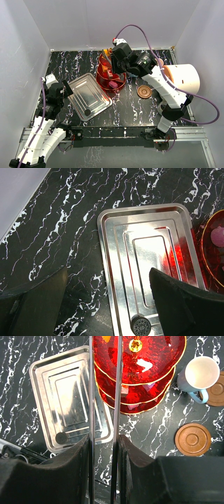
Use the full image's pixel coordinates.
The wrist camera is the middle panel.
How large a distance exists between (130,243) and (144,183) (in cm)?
18.7

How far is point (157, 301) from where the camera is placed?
124mm

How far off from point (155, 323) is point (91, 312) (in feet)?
0.515

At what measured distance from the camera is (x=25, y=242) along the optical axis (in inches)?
13.07

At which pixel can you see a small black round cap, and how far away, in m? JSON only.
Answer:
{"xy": [140, 325], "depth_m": 0.312}

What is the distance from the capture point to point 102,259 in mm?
343

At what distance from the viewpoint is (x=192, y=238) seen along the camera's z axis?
37.4 centimetres

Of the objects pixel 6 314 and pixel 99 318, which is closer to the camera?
pixel 6 314

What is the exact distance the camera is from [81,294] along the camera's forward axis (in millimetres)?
325

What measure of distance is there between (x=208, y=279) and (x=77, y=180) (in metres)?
0.444

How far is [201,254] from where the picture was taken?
1.188 ft

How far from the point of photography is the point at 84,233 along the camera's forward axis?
350 millimetres

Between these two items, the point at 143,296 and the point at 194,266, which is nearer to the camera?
the point at 143,296

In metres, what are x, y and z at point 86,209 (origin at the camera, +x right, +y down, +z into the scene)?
(-0.059, -0.114, 0.362)

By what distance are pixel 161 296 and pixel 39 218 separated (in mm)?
344

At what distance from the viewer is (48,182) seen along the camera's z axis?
364mm

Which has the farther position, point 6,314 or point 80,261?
point 80,261

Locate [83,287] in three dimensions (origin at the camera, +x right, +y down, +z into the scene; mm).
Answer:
(-63, 83, 328)
